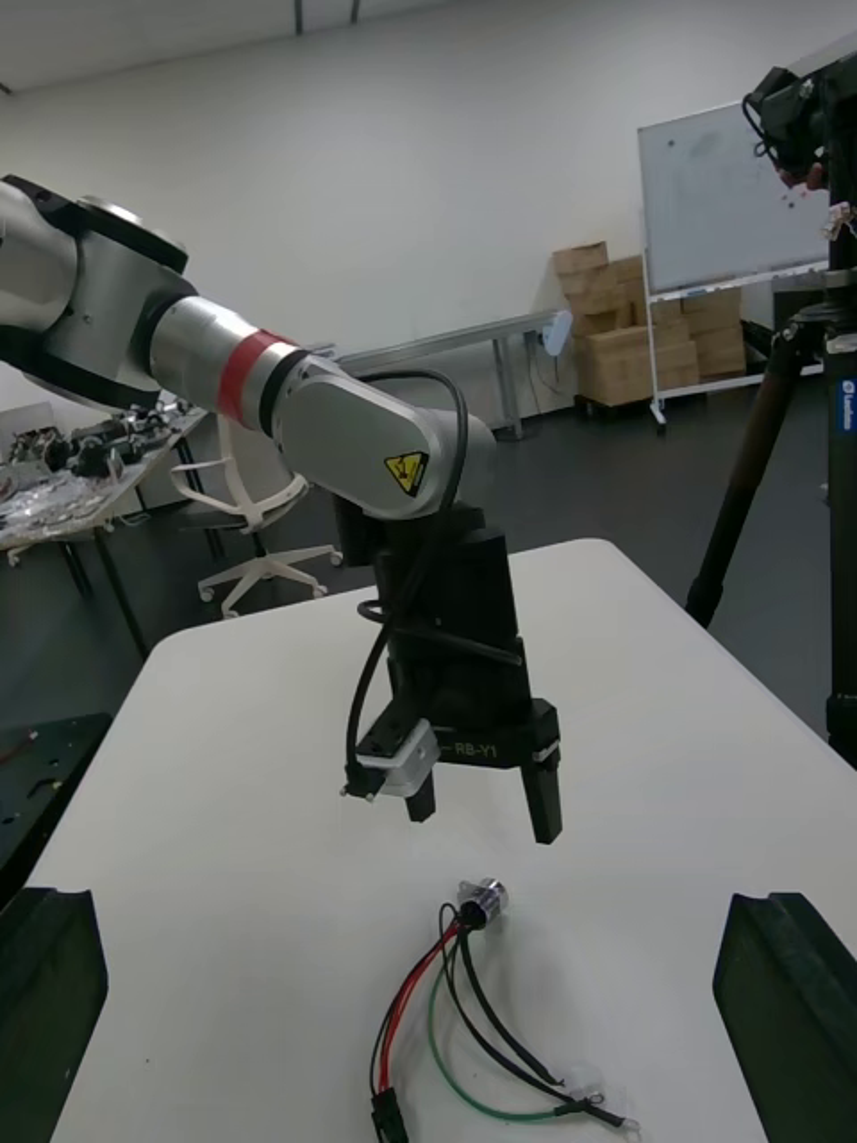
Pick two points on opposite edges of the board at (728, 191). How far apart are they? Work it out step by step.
Real span ≈ 95.9 cm
Edges: (713, 109), (744, 276)
Span in pixels = √((744 - 713)² + (276 - 109)²) = 170 px
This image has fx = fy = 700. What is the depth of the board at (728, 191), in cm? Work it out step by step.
Depth = focal length · real span / span in pixels = 700 · 95.9 / 170 = 394.9 cm
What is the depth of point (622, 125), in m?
4.80
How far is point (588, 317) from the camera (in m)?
5.06
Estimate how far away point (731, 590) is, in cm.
266.6
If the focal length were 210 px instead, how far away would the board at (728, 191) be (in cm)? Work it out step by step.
Depth = focal length · real span / span in pixels = 210 · 95.9 / 170 = 118.5 cm
